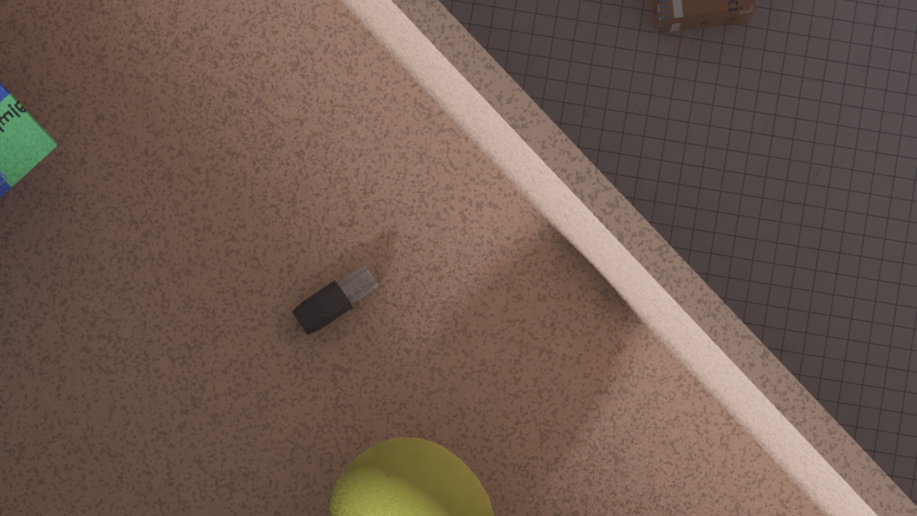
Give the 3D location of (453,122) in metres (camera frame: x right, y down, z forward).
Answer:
(-0.002, -0.061, 1.523)

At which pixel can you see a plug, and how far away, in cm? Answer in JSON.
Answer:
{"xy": [334, 299], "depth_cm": 150.3}

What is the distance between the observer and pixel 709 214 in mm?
1521

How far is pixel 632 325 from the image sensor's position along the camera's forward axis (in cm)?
151.3

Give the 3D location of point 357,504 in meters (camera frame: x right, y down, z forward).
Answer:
(-0.043, 0.105, 1.442)

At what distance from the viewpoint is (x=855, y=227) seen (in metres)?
1.520

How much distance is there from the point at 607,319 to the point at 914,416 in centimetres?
14.4

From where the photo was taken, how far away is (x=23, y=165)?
57.67 inches

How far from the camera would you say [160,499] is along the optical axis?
1507mm

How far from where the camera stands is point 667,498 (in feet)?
4.940

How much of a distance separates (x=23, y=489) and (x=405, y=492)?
0.609ft

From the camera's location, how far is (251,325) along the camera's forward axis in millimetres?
1515

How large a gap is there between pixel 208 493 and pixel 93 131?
0.171 m

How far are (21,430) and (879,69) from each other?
41.8cm

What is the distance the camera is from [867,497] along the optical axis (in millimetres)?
1339
